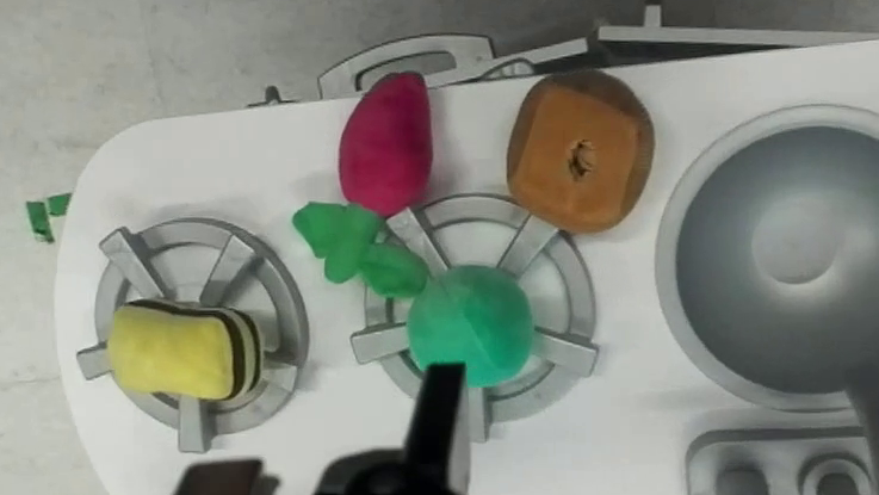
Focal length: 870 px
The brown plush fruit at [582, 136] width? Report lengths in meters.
Approximately 0.071 meters.
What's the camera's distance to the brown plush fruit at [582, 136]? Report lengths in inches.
Approximately 16.6 inches.
